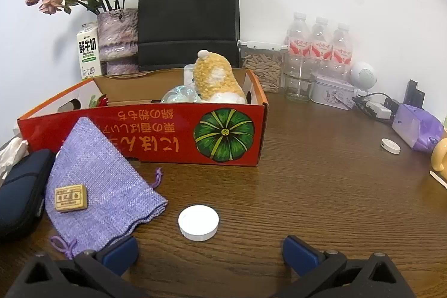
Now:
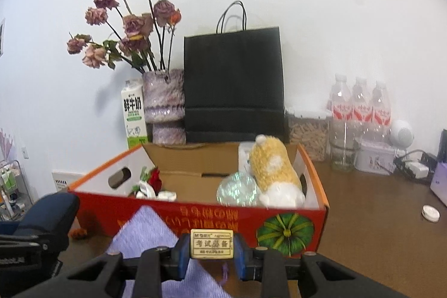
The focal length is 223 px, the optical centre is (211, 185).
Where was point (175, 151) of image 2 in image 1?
[125, 80]
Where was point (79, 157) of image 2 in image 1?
hidden
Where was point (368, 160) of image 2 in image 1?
[325, 93]
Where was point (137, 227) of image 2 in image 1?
[75, 137]
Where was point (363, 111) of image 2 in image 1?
[322, 48]
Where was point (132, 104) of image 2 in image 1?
[87, 46]
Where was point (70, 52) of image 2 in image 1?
[28, 4]
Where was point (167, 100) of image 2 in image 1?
[121, 37]
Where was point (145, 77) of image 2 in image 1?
[100, 17]
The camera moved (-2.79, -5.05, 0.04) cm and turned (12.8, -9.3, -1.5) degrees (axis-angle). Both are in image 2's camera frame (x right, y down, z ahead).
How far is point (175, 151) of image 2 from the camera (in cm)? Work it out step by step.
Match in image 1: (125, 80)
Lens distortion: too large to triangulate
Depth by eye: about 45.6 cm
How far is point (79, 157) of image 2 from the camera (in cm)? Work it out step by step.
Match in image 1: hidden, so can't triangulate
Depth by eye: about 96.4 cm
